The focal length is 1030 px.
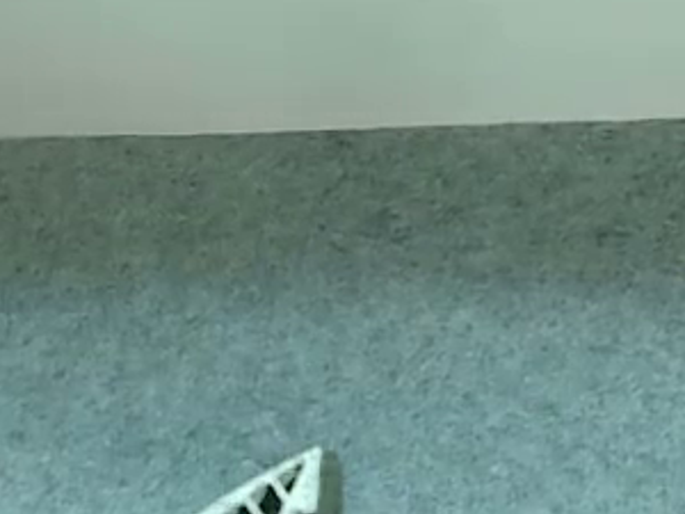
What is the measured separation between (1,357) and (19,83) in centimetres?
15.6

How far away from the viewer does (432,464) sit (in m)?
0.414

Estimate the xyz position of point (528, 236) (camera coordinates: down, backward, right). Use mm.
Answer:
(-10, -468, 85)

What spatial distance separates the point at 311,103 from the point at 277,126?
3.1 centimetres

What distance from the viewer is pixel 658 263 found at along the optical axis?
43.8 centimetres

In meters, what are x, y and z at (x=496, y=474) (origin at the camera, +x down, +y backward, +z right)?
(0.086, -0.402, 0.061)

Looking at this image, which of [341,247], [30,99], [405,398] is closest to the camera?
[405,398]

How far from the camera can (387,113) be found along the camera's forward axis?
527mm

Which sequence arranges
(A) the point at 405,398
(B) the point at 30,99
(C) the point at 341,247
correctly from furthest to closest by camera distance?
(B) the point at 30,99 > (C) the point at 341,247 > (A) the point at 405,398

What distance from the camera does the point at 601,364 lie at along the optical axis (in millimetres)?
418

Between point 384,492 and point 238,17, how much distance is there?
235 mm

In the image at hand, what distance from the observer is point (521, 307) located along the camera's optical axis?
44.6 cm

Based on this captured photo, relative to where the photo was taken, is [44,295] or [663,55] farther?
[44,295]

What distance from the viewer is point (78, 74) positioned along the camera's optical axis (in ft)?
1.844

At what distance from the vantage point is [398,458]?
42.0cm

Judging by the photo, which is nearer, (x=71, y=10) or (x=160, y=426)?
(x=160, y=426)

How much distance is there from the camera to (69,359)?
1.664 feet

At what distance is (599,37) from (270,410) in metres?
0.220

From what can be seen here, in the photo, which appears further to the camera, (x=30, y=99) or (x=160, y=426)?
(x=30, y=99)

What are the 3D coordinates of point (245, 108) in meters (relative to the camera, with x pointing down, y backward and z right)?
(-0.078, -0.553, -0.051)

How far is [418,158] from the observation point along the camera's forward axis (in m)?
0.518

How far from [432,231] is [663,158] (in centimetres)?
11.3
